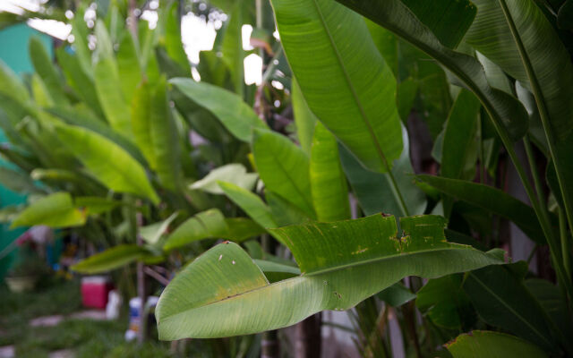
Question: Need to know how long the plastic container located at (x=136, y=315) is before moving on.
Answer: 0.27 meters or so.

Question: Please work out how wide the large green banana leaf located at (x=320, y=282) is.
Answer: That'd be about 0.18 meters.

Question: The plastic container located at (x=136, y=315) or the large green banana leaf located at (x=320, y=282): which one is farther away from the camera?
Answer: The plastic container is further.

